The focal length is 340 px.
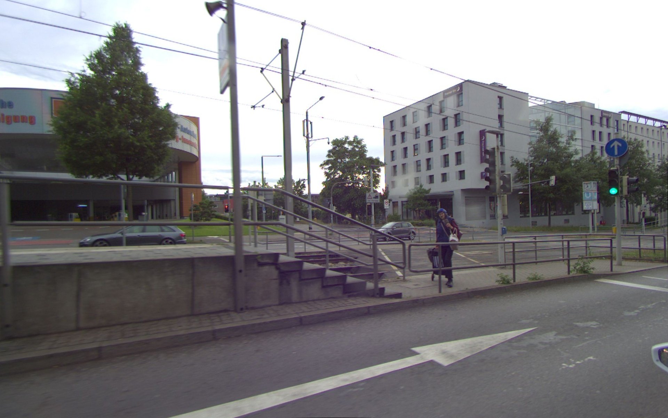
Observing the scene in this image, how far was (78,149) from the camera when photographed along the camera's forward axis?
21007mm

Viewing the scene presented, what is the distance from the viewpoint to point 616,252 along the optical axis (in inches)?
515

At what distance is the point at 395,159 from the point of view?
6574 centimetres

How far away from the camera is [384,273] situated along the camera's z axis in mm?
8828

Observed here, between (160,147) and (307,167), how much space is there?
11804 millimetres

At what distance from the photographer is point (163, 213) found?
79.8 m

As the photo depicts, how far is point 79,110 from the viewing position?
2028cm

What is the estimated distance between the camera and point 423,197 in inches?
2341

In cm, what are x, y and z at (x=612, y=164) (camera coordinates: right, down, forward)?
(5072, -821, 6298)

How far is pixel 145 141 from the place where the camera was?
21.3 meters

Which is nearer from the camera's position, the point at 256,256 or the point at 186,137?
the point at 256,256

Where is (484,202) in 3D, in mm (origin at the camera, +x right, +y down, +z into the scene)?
(24080, -1458, 55585)

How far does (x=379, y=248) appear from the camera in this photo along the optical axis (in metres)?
16.1

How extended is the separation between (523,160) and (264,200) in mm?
60819

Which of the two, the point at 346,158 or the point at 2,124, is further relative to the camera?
the point at 346,158

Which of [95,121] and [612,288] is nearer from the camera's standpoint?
[612,288]

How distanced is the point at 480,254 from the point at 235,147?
12.0m

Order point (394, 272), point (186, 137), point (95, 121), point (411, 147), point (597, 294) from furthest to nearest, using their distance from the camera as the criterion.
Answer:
1. point (411, 147)
2. point (186, 137)
3. point (95, 121)
4. point (394, 272)
5. point (597, 294)

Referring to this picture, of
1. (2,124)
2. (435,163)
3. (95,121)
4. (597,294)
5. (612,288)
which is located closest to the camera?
(597,294)

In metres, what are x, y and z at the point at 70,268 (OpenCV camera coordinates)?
(-2.96, 0.61, 3.81)

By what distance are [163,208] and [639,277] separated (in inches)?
3385

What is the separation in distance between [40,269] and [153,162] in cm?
2173

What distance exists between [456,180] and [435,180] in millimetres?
4431
